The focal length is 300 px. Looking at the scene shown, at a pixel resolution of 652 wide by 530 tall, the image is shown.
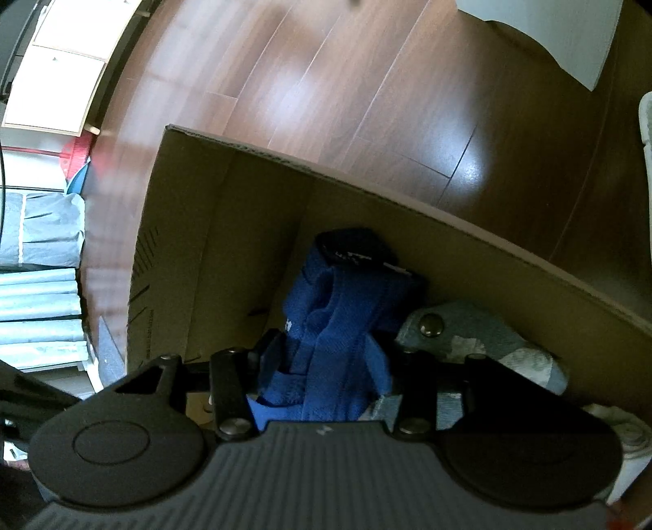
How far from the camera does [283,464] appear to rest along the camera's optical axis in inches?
2.10

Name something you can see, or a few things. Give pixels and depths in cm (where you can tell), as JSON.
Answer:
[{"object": "open cardboard box", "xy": [228, 228]}, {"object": "folded blue shopping bag", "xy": [342, 321], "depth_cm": 13.6}]

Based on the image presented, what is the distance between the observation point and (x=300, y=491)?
0.046 m

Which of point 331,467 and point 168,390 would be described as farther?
point 168,390

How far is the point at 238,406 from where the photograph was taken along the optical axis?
7.3 cm

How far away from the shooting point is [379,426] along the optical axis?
65mm

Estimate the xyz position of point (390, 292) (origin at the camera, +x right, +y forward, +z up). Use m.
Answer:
(0.028, 0.138, -0.010)

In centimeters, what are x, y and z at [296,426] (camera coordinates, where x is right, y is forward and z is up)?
(-0.8, 6.5, -3.7)

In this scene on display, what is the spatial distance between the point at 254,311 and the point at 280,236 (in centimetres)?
5.7

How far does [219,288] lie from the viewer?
0.173m

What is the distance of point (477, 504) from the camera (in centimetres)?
3.9

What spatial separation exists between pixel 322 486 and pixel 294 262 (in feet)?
0.551

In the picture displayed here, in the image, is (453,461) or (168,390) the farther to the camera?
(168,390)

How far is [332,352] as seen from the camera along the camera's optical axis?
139mm

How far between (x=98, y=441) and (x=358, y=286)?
11.6cm

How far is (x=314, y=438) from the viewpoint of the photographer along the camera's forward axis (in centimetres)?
6.2

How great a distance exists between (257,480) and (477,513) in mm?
42

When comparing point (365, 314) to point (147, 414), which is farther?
point (365, 314)
